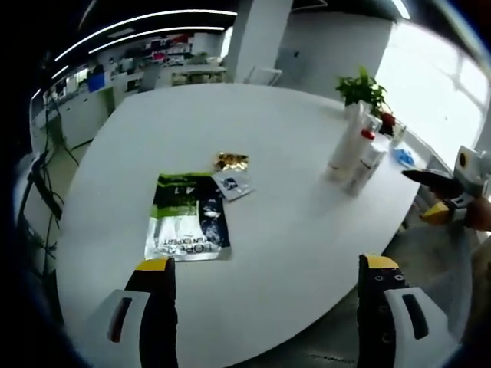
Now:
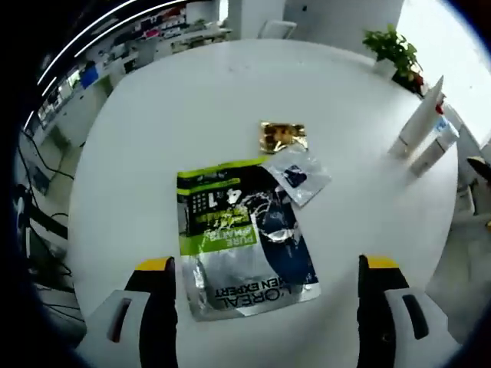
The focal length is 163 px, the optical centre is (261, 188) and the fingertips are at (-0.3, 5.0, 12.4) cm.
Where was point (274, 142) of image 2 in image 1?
[224, 164]
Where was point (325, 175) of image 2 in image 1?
[252, 185]
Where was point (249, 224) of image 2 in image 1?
[194, 205]
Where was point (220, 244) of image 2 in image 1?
[175, 213]
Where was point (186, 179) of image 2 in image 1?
[164, 178]
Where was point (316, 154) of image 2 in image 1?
[252, 174]
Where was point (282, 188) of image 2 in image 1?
[220, 190]
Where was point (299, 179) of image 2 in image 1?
[232, 185]
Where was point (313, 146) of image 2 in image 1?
[252, 169]
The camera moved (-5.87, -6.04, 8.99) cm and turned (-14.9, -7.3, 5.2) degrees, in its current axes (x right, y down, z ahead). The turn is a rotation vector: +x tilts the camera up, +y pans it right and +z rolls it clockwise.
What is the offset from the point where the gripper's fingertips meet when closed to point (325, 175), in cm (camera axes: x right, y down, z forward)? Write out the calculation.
Match in image 1: (252, 185)
Lens distortion: too large to triangulate
Depth by eye ≈ 18.2 cm
Right of the camera ≈ 7.6 cm
Down from the camera ≈ -1.6 cm
From the fingertips = (right, down, depth) - fingertips = (7.6, -1.6, 18.2) - (-0.3, 5.0, 12.4) = (7.9, -6.6, 5.8) cm
Between the fingers? no
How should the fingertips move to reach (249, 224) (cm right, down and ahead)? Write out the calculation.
Match in image 1: (194, 205)
Lens distortion: small
Corrected for the turn = (194, 205) rotated by (14.9, 7.3, -5.2) degrees = (217, 167)
Disparity in y = 167 - 224 = -57 px
Pixels from centre = 167 - 188 = -21 px
Depth = (focal length × move down - pixels from centre × move ahead) / disparity = (163 × (-6.04) - (-21) × 8.99) / (-57) = (-984.52 - (-188.79)) / (-57) = -795.73 / (-57) = 14.0 cm
Right of the camera = (x - centre x) × depth / focal length = (249 - 261) × 14.0 / 163 = -1.0 cm
Down from the camera = (y - centre y) × depth / focal length = (224 - 188) × 14.0 / 163 = 3.1 cm
From the fingertips = (right, down, depth) - fingertips = (-1.0, 3.1, 14.0) - (-0.3, 5.0, 12.4) = (-0.7, -1.9, 1.6) cm
Between the fingers? no
